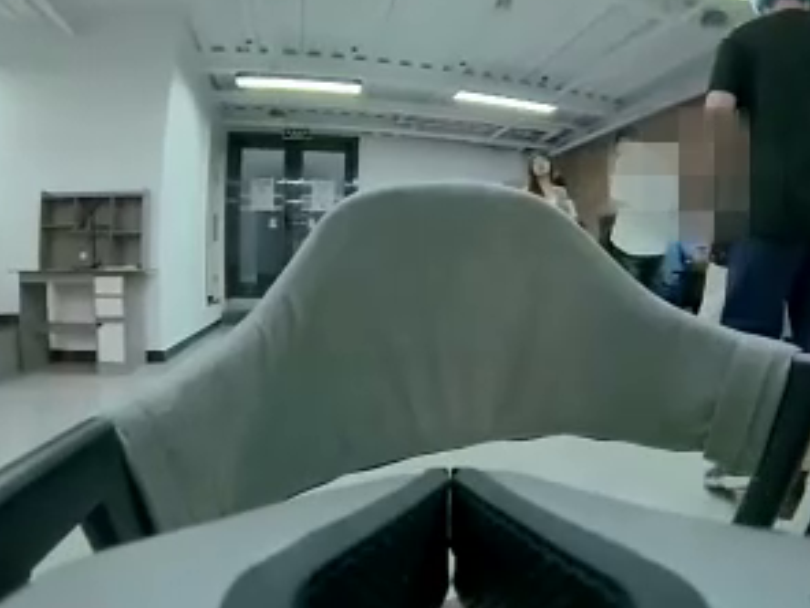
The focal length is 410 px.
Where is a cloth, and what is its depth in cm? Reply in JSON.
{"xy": [436, 319], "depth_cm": 38.2}
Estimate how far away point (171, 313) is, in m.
2.95
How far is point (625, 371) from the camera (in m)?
0.36
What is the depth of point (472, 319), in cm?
38.9
